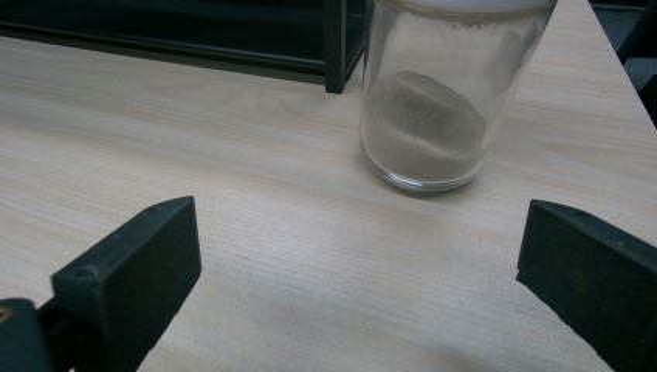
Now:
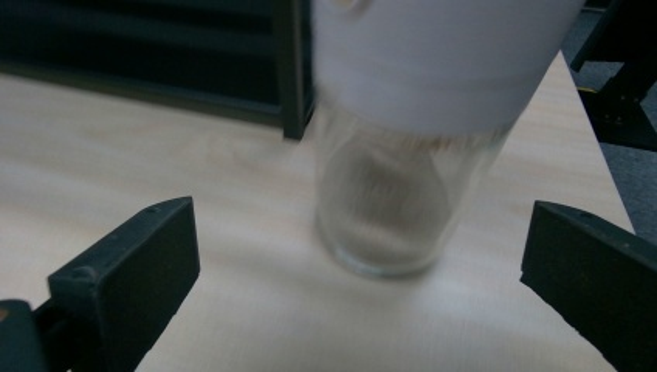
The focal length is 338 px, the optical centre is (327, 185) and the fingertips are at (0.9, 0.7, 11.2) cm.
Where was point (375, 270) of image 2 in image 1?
[415, 184]
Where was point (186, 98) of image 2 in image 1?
[239, 58]
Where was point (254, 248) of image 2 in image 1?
[301, 173]
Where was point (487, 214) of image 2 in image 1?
[524, 150]
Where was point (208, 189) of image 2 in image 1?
[258, 130]
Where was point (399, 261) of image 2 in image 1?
[439, 174]
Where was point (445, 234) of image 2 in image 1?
[483, 149]
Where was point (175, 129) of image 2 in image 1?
[229, 84]
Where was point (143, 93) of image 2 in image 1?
[200, 55]
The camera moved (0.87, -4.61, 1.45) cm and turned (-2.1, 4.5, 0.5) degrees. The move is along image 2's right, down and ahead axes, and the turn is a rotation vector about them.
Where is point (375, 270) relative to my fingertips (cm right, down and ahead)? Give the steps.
In image 1: (415, 184)
Lens distortion: small
With the camera's turn undone = (415, 184) rotated by (2.1, -4.5, -0.5) degrees = (387, 171)
Parallax in y = 171 - 270 = -99 px
Pixels from centre = 171 - 185 = -14 px
Depth = (focal length * move down - pixels from centre * move ahead) / parallax = (338 * (-4.61) - (-14) * 1.45) / (-99) = (-1558.18 - (-20.3)) / (-99) = -1537.88 / (-99) = 15.5 cm
Right of the camera = (x - centre x) * depth / focal length = (375 - 327) * 15.5 / 338 = 2.2 cm
Down from the camera = (y - centre y) * depth / focal length = (270 - 185) * 15.5 / 338 = 3.9 cm
Offset = (right, down, depth) - fingertips = (2.2, 3.9, 15.5) - (0.9, 0.7, 11.2) = (1.3, 3.2, 4.3) cm
Is that point where the fingertips would close? no
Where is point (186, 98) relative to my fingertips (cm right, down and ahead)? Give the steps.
In image 1: (239, 58)
Lens distortion: small
With the camera's turn undone = (239, 58) rotated by (2.1, -4.5, -0.5) degrees = (207, 41)
Parallax in y = 41 - 98 = -57 px
Pixels from centre = 41 - 185 = -144 px
Depth = (focal length * move down - pixels from centre * move ahead) / parallax = (338 * (-4.61) - (-144) * 1.45) / (-57) = (-1558.18 - (-208.8)) / (-57) = -1349.38 / (-57) = 23.7 cm
Right of the camera ~ -10.0 cm
Down from the camera ~ -6.2 cm
Offset = (right, down, depth) - fingertips = (-10.0, -6.2, 23.7) - (0.9, 0.7, 11.2) = (-10.9, -6.9, 12.5) cm
Is that point where the fingertips would close? no
